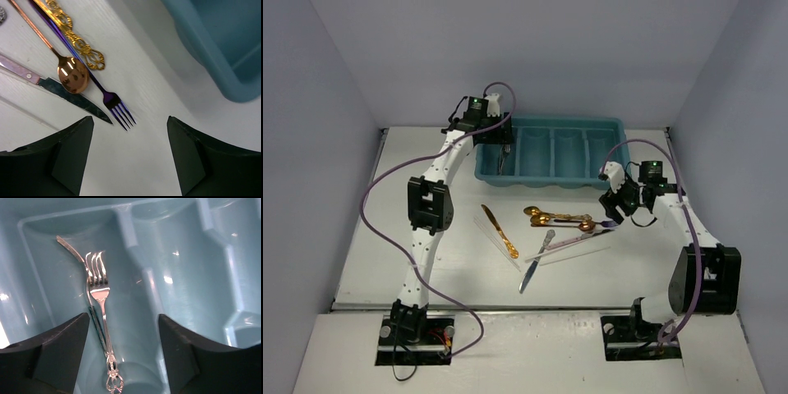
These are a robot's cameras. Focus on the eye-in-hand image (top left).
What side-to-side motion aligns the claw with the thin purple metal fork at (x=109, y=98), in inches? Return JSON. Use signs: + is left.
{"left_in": 1.1}

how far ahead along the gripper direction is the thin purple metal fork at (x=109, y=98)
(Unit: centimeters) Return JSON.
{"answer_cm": 7.0}

